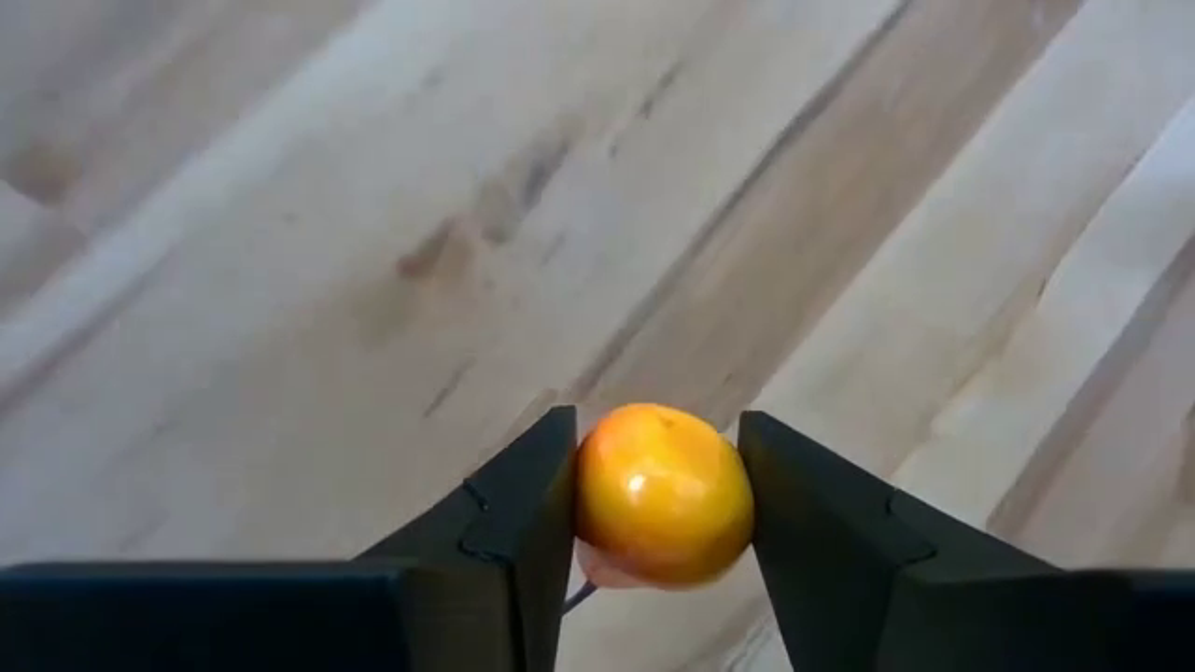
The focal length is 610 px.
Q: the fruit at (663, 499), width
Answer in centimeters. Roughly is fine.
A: Roughly 3 centimeters.
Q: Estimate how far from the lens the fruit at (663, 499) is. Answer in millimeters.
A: 86 millimeters from the camera.
